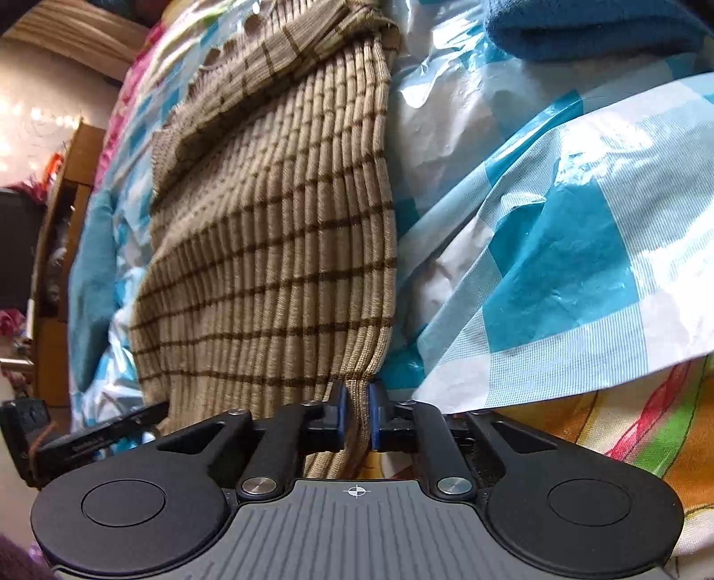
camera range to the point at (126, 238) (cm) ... 40.0
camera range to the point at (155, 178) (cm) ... 34.3
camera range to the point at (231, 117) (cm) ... 24.9
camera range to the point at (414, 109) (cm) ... 15.2
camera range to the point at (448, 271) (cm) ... 14.1
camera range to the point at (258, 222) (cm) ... 19.3
